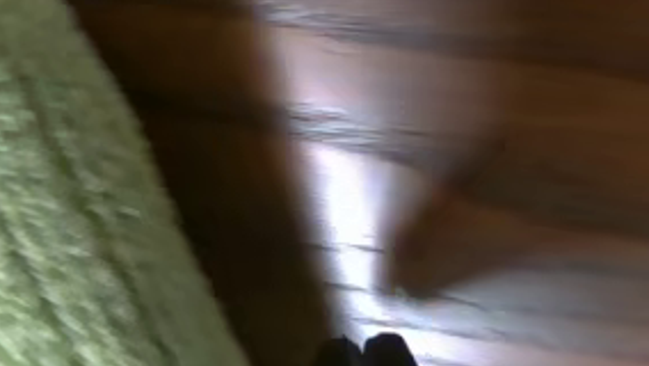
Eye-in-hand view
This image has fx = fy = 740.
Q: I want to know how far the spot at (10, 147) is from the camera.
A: 8.9 centimeters
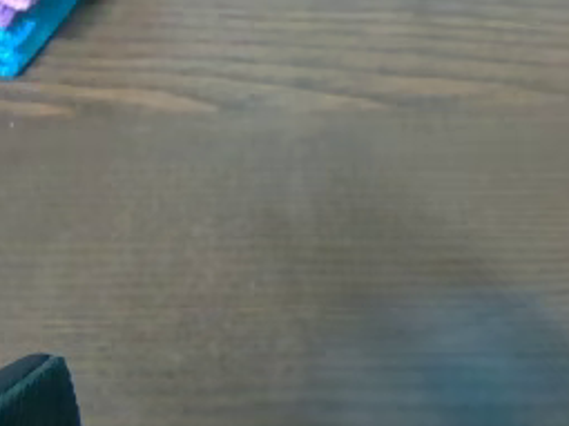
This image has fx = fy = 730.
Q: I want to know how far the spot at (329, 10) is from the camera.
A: 36.2 centimeters
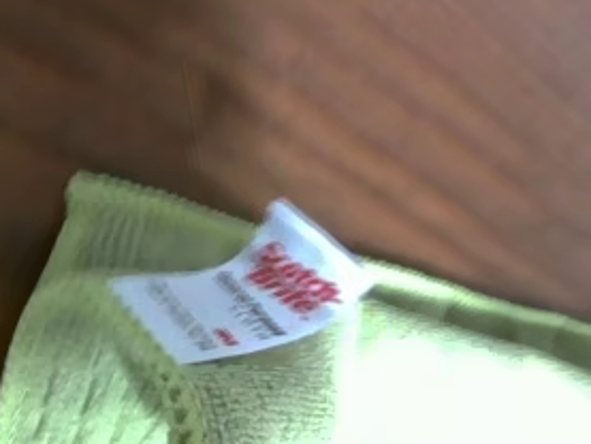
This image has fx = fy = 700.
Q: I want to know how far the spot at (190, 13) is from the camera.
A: 14.0 centimeters
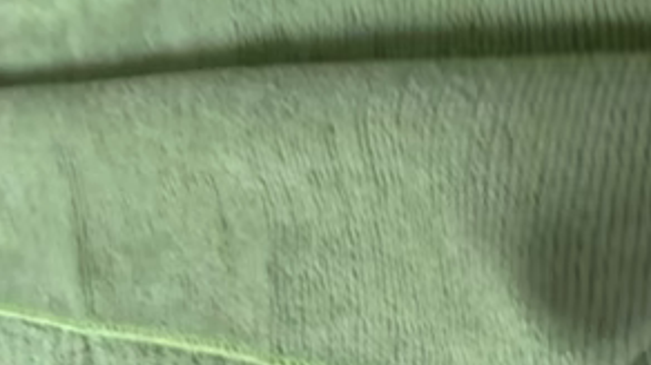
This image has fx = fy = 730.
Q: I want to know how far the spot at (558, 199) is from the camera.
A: 11.4 centimeters
